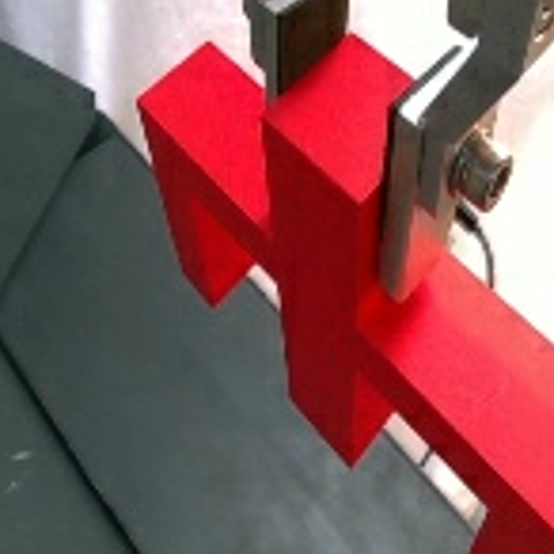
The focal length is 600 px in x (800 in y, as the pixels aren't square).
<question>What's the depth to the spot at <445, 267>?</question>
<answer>15.1 centimeters</answer>
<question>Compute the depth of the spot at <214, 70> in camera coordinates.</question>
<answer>19.4 centimeters</answer>
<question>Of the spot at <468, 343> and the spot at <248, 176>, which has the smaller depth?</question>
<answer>the spot at <468, 343></answer>
